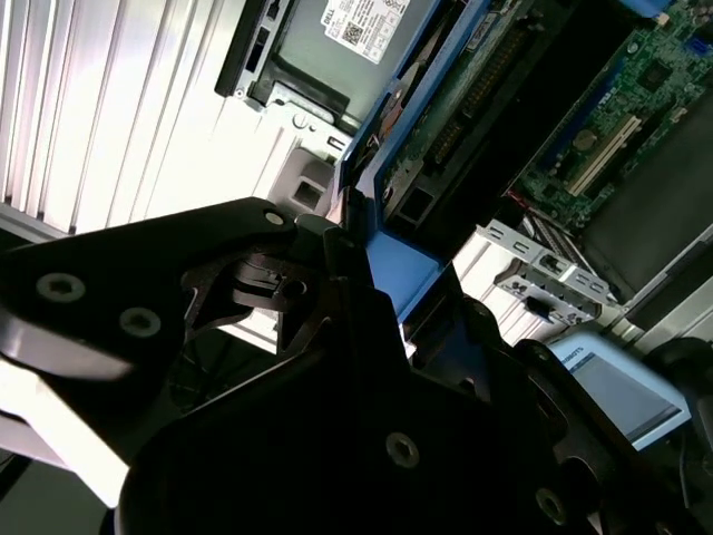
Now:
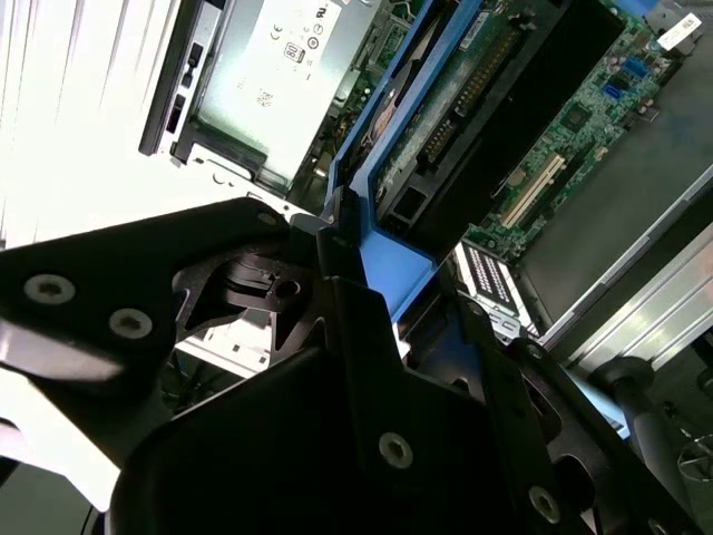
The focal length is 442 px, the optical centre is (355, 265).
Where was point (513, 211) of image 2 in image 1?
[580, 178]
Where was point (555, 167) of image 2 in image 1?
[629, 129]
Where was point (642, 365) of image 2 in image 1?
[702, 346]
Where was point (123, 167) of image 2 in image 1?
[169, 132]
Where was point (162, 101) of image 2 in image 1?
[244, 35]
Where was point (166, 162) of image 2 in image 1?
[243, 104]
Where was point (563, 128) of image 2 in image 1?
[639, 88]
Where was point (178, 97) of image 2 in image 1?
[262, 31]
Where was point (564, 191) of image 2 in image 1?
[635, 156]
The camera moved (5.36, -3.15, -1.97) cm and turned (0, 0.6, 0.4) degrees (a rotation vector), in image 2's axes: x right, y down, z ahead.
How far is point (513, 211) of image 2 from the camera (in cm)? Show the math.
Same point in image 1: (580, 178)
Lens distortion: small
Corrected for the turn = (580, 178) rotated by (0, -0.6, -0.4) degrees = (574, 177)
Disparity in x = 574 - 513 = 61 px
Pixels from centre = 574 - 355 = 219 px
Depth = (focal length * move right - pixels from centre * move ahead) / disparity = (442 * 5.36 - 219 * (-1.97)) / 61 = (2369.12 - (-431.43)) / 61 = 2800.55 / 61 = 45.9 cm
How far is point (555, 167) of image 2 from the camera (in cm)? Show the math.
Same point in image 1: (629, 129)
Lens distortion: small
Corrected for the turn = (629, 129) rotated by (0, -0.6, -0.4) degrees = (622, 128)
Disparity in x = 622 - 555 = 67 px
Pixels from centre = 622 - 355 = 267 px
Depth = (focal length * move right - pixels from centre * move ahead) / disparity = (442 * 5.36 - 267 * (-1.97)) / 67 = (2369.12 - (-525.99)) / 67 = 2895.11 / 67 = 43.2 cm
